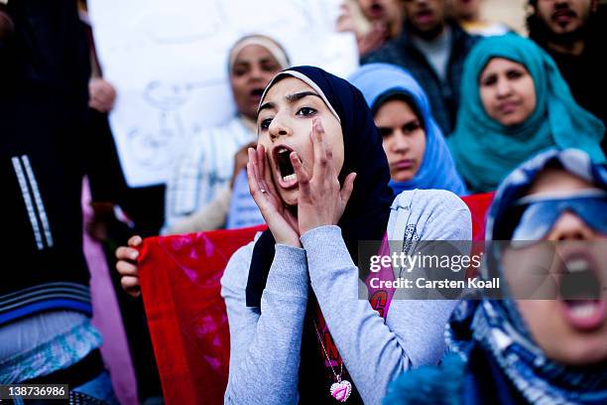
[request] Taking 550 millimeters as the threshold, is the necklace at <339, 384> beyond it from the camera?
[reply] Yep
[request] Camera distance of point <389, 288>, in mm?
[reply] About 1238 millimeters
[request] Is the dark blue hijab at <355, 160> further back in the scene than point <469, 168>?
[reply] Nope
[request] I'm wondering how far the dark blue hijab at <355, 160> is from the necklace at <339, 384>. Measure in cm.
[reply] About 34.2 centimeters
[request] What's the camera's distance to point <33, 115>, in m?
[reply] About 1.532 meters
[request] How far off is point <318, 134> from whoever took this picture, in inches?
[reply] About 49.8 inches
